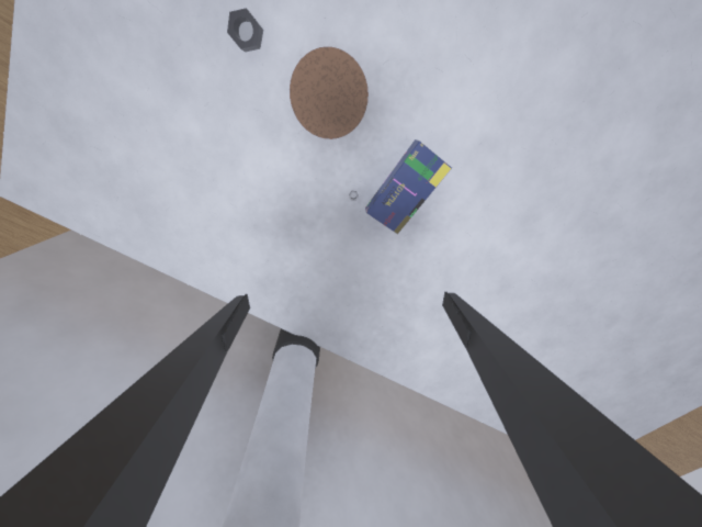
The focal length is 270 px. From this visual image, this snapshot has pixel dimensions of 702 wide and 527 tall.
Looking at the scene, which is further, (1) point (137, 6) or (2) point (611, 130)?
(2) point (611, 130)

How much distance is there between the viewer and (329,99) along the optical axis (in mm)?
339

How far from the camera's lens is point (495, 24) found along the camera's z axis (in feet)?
1.019

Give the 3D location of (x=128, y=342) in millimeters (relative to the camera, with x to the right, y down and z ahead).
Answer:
(-390, 138, 478)

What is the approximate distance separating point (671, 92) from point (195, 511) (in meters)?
0.823

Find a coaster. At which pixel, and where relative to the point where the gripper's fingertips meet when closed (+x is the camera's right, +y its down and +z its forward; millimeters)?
(328, 92), offset (-26, -227, 202)

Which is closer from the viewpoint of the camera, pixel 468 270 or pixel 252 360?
pixel 468 270

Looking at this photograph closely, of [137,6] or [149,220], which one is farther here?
[149,220]

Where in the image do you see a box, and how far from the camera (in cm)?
(407, 187), 36.7 cm

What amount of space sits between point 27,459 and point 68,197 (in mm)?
334

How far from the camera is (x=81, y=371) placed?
40.9 centimetres

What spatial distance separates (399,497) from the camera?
0.547 meters

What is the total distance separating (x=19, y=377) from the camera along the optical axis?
0.366 meters

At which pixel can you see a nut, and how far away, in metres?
(236,24), 0.299 metres

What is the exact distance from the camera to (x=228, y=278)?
46.0 cm

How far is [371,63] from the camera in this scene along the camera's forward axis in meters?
0.325

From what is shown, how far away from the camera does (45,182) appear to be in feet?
1.257

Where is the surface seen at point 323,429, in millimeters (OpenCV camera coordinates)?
(-58, 344, 564)

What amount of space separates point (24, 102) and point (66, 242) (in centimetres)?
31.7

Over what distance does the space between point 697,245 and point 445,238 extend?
0.416m
